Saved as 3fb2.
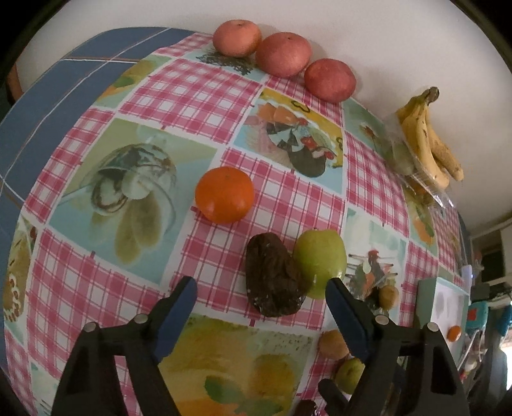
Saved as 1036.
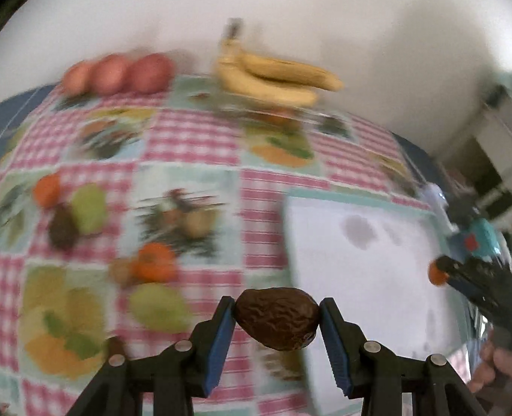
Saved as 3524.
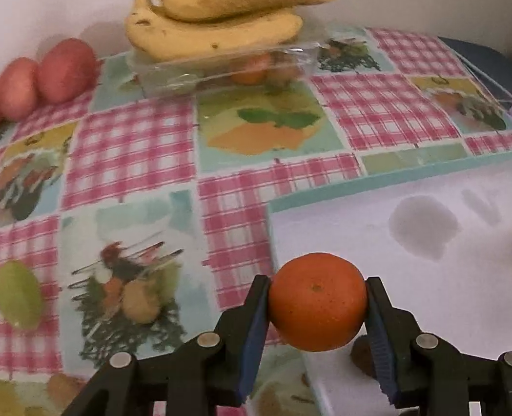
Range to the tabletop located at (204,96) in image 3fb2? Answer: 16.4 centimetres.
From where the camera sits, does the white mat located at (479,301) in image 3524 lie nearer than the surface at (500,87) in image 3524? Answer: Yep.
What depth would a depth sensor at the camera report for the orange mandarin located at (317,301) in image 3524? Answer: 9.5 centimetres.
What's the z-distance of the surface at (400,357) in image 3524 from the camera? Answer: 6.4 centimetres.
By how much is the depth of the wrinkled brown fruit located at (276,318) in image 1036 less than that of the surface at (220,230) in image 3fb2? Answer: 4.2 centimetres.
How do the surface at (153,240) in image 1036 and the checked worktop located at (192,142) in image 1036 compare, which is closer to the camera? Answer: The surface at (153,240) in image 1036.
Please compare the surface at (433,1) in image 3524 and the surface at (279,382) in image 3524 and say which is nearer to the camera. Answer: The surface at (279,382) in image 3524.
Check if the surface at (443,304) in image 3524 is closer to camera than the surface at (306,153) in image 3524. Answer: Yep.
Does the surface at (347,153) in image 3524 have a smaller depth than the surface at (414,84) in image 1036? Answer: Yep.
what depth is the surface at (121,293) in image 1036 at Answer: 17.0 centimetres.
